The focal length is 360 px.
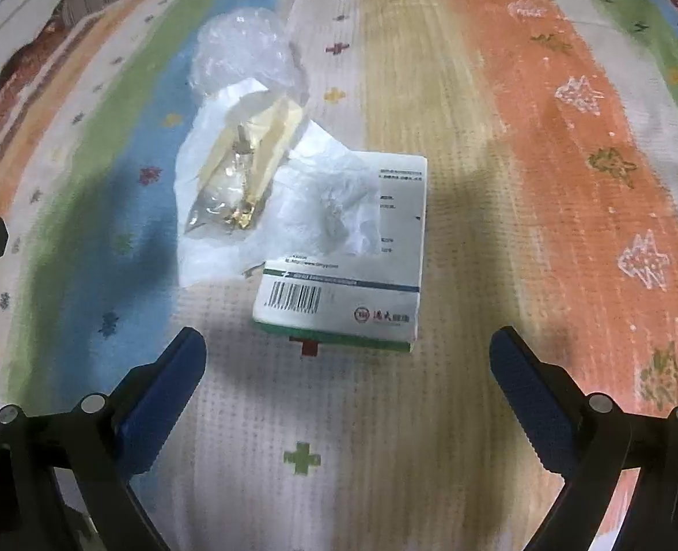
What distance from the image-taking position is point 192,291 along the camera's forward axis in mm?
189

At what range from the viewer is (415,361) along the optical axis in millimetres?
156

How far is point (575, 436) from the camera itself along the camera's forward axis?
60 mm

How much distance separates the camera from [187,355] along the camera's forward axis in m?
0.10

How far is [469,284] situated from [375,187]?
0.07m

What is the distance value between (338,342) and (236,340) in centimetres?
5.4

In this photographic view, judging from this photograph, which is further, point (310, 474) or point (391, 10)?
point (391, 10)

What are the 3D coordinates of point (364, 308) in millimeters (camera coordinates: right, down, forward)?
(10, 13, 144)

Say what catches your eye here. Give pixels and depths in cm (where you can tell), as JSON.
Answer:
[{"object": "small wrapper", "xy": [241, 169], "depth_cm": 15.5}, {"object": "white paper", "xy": [230, 237], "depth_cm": 18.2}, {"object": "clear plastic bag", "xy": [241, 47]}, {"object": "striped blanket", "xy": [466, 111], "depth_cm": 20.5}, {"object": "box", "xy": [351, 265], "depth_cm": 15.1}]

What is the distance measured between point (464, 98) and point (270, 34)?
141mm

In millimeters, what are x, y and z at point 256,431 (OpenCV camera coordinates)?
(-39, 75, 154)

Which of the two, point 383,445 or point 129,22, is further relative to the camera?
point 129,22

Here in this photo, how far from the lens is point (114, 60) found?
1.186 feet

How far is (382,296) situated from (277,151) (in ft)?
0.28

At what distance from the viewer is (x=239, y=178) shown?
0.16 m

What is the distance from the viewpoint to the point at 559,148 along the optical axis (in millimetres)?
183

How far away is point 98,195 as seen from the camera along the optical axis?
24.8cm

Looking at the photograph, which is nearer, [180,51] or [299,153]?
[299,153]
